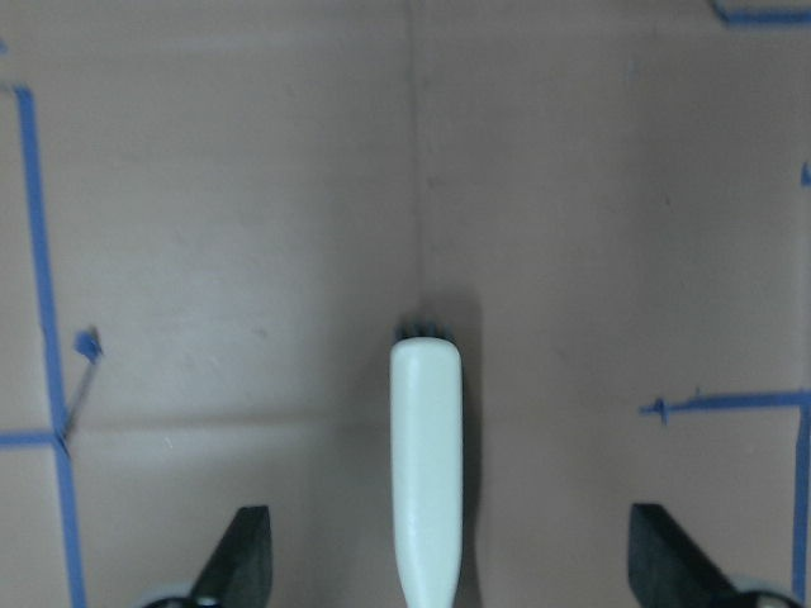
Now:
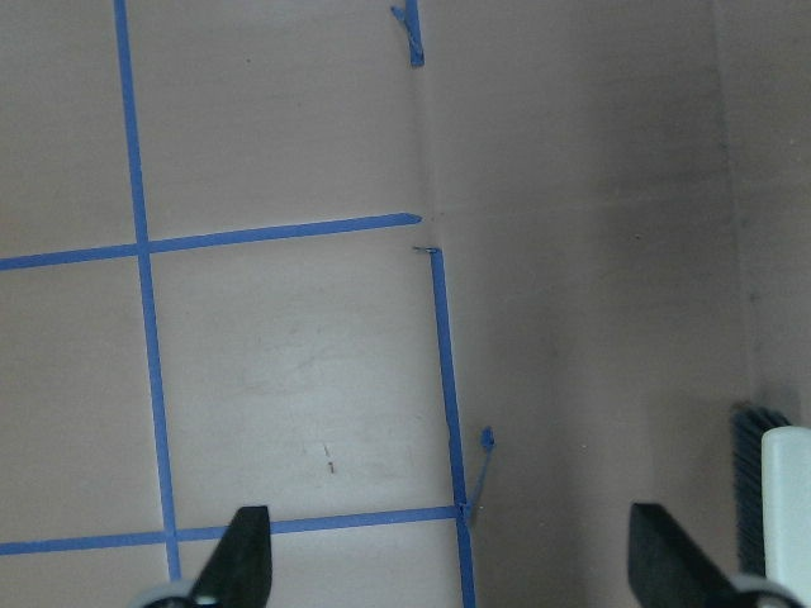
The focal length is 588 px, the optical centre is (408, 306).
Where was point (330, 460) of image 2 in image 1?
out of view
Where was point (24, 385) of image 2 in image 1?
out of view
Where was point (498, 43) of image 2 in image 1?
out of view
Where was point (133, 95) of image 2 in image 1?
out of view
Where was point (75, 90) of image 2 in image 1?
out of view
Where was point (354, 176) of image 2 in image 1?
out of view
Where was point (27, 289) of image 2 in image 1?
out of view
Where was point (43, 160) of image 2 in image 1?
out of view
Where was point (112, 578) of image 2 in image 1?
out of view
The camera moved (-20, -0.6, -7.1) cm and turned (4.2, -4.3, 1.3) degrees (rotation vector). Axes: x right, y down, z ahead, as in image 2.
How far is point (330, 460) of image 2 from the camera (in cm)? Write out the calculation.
Match in image 1: out of view, so can't triangulate
Depth by eye ≈ 47.9 cm
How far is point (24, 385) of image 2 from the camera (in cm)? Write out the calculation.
Match in image 1: out of view, so can't triangulate
Depth by eye ≈ 49.1 cm
